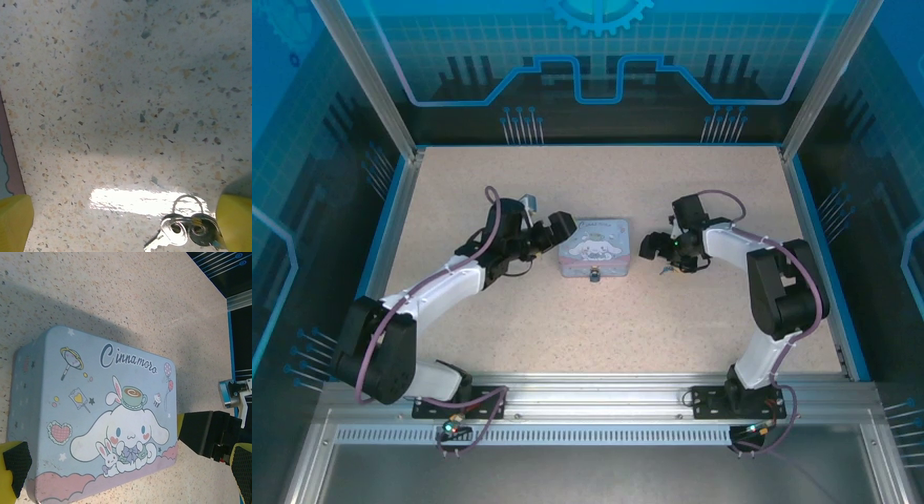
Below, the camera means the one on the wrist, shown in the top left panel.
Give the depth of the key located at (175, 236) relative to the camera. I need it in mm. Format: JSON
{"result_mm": 104}
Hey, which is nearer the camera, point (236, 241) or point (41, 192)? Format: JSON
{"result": "point (236, 241)"}
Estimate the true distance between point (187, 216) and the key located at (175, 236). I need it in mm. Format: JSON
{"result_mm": 13}
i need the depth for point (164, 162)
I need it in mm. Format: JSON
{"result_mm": 98}
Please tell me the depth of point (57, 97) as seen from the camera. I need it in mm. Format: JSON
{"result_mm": 113}
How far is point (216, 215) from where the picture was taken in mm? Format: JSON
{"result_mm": 94}
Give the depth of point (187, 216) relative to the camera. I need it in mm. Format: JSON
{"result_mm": 100}
